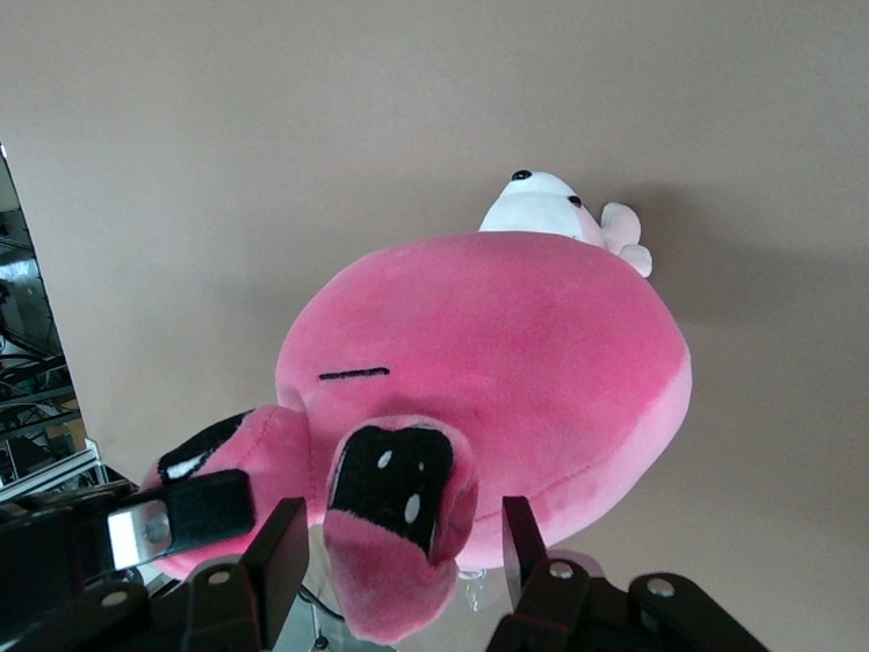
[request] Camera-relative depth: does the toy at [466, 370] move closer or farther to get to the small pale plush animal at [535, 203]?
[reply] farther
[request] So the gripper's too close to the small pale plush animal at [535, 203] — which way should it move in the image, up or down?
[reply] down
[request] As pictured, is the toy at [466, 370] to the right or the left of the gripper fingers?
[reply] right
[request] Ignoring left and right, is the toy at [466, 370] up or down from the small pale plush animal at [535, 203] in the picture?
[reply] down
